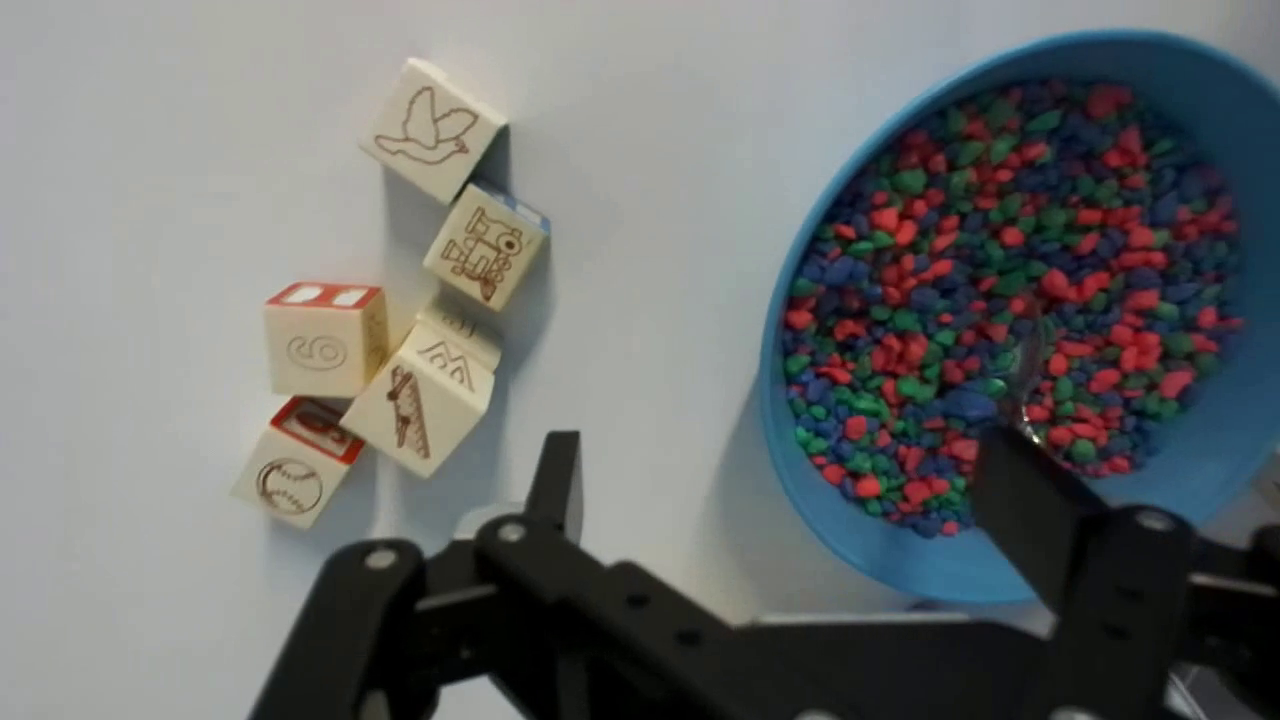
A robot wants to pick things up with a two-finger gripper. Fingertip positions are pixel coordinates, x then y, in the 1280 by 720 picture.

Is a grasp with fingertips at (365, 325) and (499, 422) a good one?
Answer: Yes

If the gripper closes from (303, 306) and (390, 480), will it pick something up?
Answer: No

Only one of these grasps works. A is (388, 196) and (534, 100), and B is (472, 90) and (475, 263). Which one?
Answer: A

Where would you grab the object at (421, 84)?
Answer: [[398, 214], [550, 146]]

